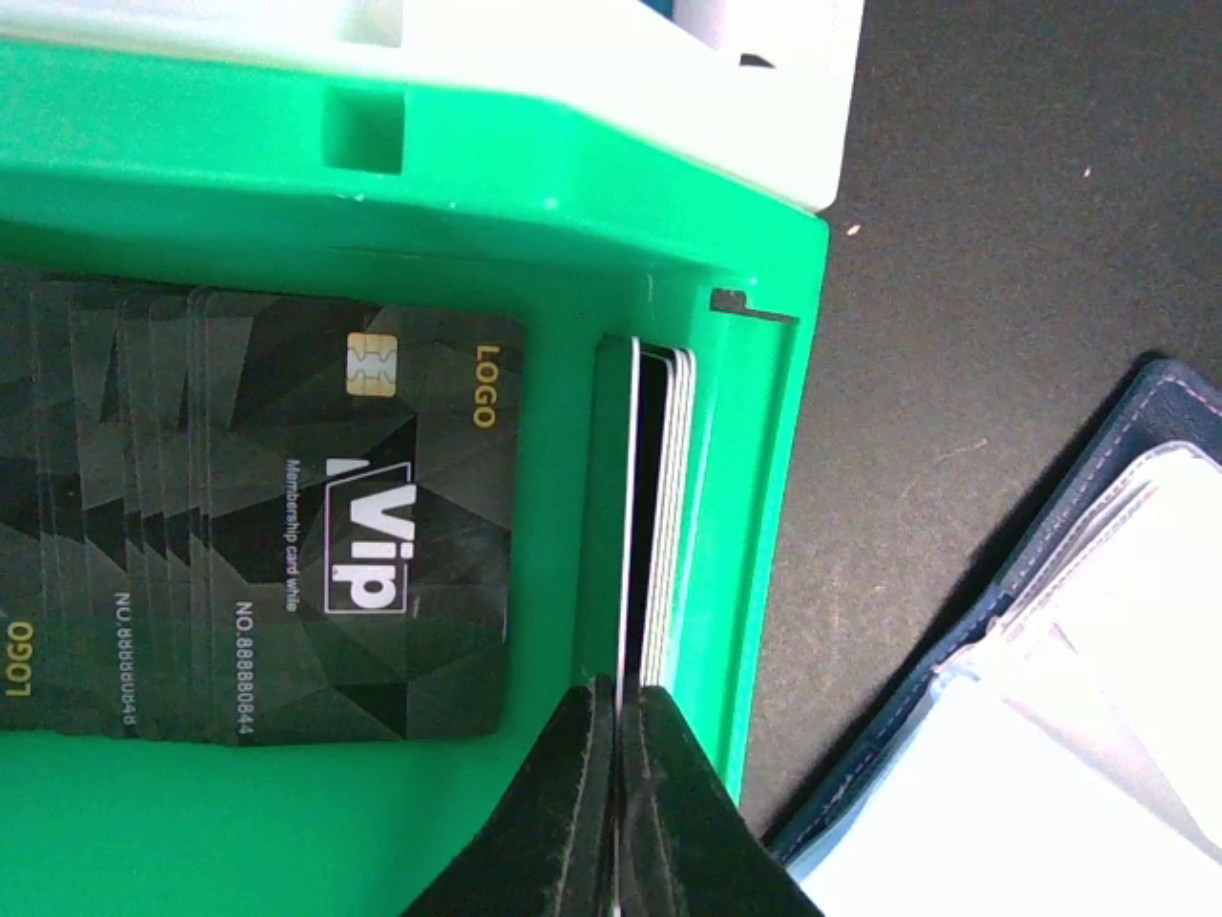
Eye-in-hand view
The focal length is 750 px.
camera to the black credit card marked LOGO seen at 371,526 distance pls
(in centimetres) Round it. 13 cm
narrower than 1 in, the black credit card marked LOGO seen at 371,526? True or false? True
